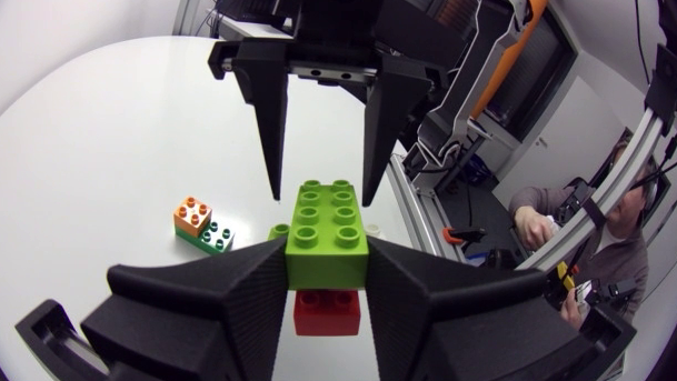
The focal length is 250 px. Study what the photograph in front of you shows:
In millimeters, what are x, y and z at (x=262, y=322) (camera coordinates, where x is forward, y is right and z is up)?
(63, -21, -38)

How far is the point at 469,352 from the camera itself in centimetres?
3.1

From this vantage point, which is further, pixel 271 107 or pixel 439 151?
pixel 439 151

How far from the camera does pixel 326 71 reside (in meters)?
0.149

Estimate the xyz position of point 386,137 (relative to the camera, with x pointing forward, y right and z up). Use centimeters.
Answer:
(13.3, 2.6, 2.9)

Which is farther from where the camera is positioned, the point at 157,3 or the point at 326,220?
the point at 157,3

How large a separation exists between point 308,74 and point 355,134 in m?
0.452

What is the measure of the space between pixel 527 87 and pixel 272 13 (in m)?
3.378

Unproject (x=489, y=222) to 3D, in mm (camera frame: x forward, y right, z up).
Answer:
(2297, 1585, -358)

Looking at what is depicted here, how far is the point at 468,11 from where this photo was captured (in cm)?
199.0

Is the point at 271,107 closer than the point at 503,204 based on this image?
Yes

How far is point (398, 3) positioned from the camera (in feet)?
4.574

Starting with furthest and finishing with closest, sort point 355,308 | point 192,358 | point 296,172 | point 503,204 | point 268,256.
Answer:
1. point 503,204
2. point 296,172
3. point 355,308
4. point 268,256
5. point 192,358

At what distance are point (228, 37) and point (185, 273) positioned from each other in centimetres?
133.4

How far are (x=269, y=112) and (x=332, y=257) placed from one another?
0.265 ft

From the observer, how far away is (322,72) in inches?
5.90

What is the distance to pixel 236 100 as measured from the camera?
1.564ft

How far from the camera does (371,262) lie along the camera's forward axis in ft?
0.295

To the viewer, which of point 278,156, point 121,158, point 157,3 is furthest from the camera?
point 157,3

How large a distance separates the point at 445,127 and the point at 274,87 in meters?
0.360

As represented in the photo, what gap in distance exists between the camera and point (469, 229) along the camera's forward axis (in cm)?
40.1

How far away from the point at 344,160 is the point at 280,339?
35.4cm

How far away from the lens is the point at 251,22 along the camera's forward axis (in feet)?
3.408
